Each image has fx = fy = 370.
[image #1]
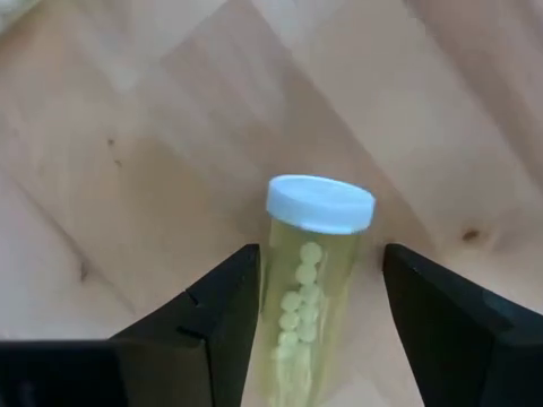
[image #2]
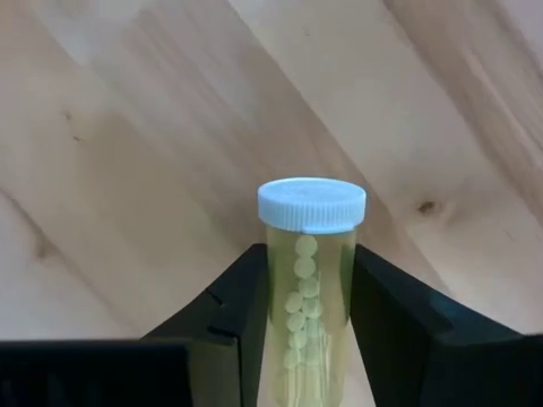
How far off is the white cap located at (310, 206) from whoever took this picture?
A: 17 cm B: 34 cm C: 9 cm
C: 9 cm
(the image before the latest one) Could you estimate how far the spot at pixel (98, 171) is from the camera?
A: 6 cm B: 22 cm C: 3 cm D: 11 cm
D: 11 cm
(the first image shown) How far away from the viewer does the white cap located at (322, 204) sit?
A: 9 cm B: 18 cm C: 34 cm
A: 9 cm
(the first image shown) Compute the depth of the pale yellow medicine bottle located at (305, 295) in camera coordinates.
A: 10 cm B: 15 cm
A: 10 cm
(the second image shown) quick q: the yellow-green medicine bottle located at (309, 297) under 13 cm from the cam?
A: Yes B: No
A: Yes
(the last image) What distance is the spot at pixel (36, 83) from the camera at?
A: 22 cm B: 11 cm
B: 11 cm
